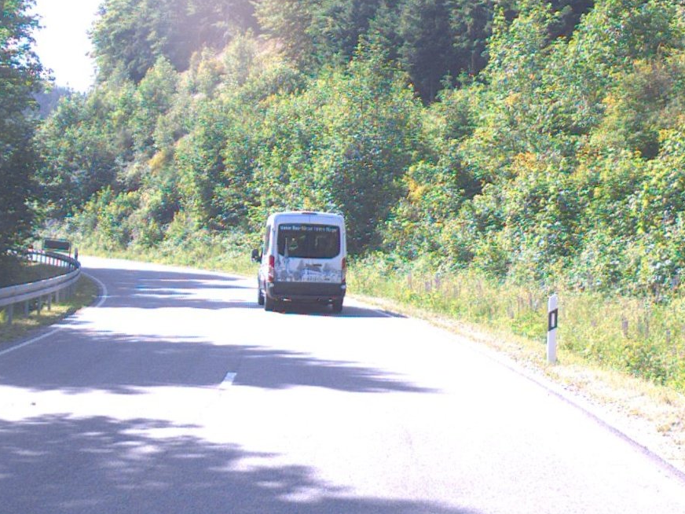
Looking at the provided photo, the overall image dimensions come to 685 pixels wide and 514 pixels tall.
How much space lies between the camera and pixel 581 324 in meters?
24.3

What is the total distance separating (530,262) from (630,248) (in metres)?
6.02

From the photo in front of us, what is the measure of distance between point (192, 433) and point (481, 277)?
24827mm

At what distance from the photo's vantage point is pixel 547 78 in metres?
44.1

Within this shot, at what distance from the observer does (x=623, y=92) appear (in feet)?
124

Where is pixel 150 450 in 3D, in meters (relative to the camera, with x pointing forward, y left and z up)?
(10.31, 1.53, -1.48)

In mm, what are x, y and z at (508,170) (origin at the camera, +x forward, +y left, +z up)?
(49165, -6478, 3189)

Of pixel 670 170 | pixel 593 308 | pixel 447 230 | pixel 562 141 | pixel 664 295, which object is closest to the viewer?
pixel 664 295

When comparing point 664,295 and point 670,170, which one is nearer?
point 664,295

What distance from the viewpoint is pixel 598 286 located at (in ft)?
95.1

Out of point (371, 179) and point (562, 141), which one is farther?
point (371, 179)

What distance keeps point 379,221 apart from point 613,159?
71.4ft

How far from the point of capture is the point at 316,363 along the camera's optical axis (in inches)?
718

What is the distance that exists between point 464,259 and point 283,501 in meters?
36.2

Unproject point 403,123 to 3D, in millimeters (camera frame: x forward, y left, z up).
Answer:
(61497, -2957, 6157)

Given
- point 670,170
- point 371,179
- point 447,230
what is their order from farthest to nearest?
point 371,179
point 447,230
point 670,170

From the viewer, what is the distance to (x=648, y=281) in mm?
26013

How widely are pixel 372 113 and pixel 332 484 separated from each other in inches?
2161

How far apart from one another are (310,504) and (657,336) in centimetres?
1243

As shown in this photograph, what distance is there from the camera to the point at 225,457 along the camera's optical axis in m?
9.90

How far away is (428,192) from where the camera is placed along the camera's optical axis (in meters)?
55.8

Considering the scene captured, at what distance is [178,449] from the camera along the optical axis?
33.5 feet
